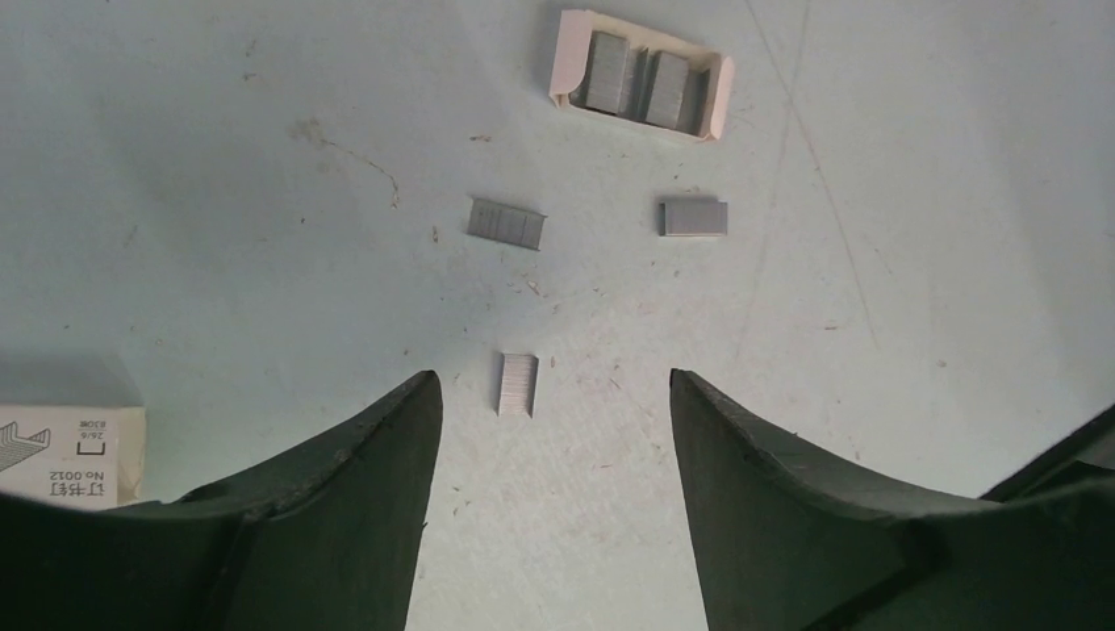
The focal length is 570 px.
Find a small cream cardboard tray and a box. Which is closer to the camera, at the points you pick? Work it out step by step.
Small cream cardboard tray: at (567, 78), depth ≈ 18.8 cm
Box: at (71, 447), depth ≈ 16.1 cm
Compare the depths: 16.1 < 18.8
Closer: box
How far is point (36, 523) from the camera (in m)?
0.039
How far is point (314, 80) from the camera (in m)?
0.184
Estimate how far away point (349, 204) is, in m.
0.190
